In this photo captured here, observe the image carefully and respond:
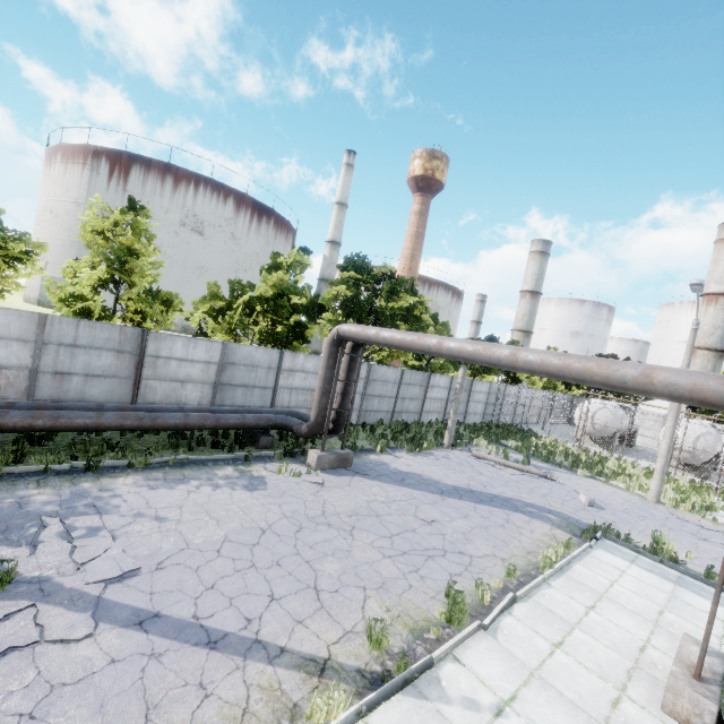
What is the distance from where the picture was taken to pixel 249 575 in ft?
22.7

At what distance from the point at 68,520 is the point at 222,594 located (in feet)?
12.5

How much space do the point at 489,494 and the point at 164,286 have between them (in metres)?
72.4

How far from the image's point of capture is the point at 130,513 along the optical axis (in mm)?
8172

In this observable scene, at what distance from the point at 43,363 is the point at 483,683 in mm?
14557

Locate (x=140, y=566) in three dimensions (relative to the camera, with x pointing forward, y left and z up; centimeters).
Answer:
(660, 403, -372)

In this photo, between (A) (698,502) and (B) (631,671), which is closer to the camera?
(B) (631,671)

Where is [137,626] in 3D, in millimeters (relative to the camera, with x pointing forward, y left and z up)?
(5367, 3329, -3916)

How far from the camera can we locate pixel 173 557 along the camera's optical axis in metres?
7.01

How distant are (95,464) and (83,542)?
10.8 ft

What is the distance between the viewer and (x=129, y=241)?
578 inches

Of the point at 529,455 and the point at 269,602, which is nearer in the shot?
the point at 269,602

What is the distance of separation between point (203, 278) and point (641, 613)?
77844mm

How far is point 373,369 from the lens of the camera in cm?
2145

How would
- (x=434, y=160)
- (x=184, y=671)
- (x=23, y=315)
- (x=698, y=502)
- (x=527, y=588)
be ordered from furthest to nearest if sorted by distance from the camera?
(x=434, y=160), (x=698, y=502), (x=23, y=315), (x=527, y=588), (x=184, y=671)

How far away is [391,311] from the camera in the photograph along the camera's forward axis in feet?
70.1

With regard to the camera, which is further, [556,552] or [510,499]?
[510,499]

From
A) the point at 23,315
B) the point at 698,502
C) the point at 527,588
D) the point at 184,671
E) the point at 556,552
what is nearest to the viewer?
the point at 184,671

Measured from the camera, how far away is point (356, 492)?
1176 centimetres

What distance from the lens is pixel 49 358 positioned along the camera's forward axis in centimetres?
1184

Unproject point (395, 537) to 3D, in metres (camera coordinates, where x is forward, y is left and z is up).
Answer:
(9.38, -0.86, -4.56)

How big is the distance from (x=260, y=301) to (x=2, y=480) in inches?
508

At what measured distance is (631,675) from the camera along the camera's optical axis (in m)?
6.30
